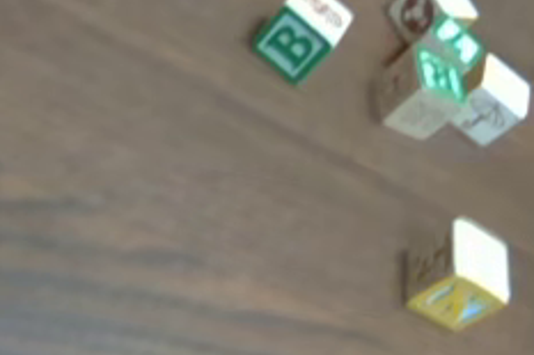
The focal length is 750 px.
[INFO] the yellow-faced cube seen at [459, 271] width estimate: 0.048 meters.
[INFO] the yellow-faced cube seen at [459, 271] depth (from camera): 0.302 meters.
